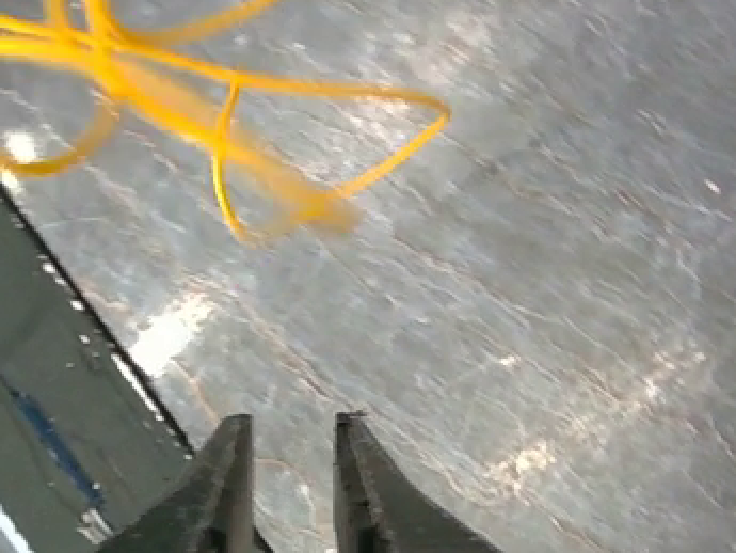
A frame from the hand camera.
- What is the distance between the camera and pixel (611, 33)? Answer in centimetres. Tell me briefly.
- Pixel (611, 33) appears at a camera distance of 22.0 centimetres.
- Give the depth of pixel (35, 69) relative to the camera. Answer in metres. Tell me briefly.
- The distance between the lens and pixel (35, 69) is 0.303 metres.
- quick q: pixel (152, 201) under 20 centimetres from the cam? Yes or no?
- No
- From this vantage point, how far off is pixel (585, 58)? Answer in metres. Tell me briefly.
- The range from the camera to pixel (585, 58) is 0.224 metres.
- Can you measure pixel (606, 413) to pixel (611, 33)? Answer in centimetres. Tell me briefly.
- The Euclidean distance from pixel (606, 413) to pixel (611, 33) measures 10.3 centimetres.
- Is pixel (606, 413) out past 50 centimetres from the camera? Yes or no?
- No
